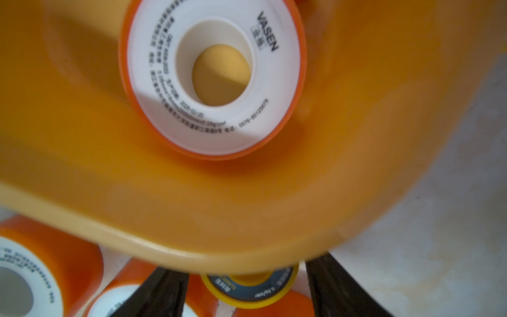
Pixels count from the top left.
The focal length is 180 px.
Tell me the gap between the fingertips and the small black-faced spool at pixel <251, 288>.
approx 0.019 m
